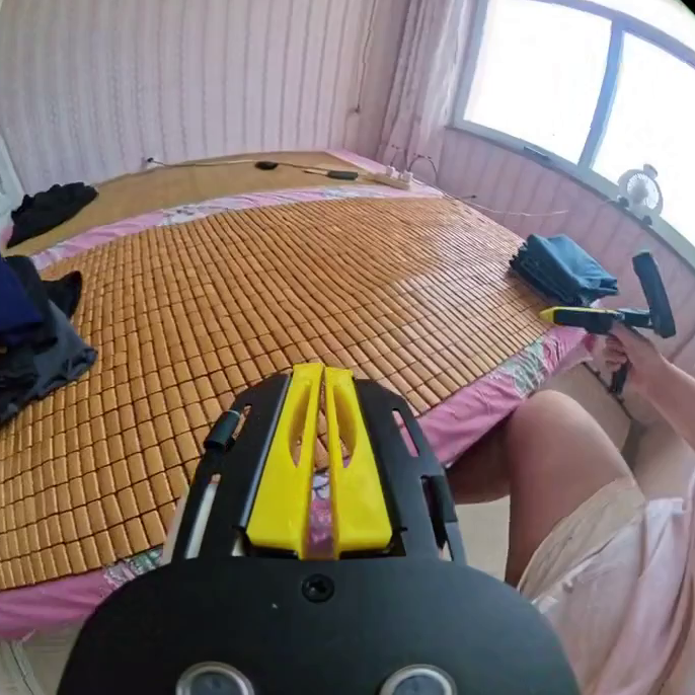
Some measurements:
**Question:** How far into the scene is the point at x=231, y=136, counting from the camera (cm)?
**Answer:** 156.1 cm

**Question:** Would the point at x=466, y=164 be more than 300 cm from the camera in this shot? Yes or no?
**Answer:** no

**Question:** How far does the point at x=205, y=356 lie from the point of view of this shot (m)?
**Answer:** 0.428 m

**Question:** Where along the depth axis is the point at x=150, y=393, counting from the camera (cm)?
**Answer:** 36.0 cm

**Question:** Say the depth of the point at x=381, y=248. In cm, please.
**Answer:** 80.5 cm

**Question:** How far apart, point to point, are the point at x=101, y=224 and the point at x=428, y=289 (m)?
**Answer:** 1.169 m

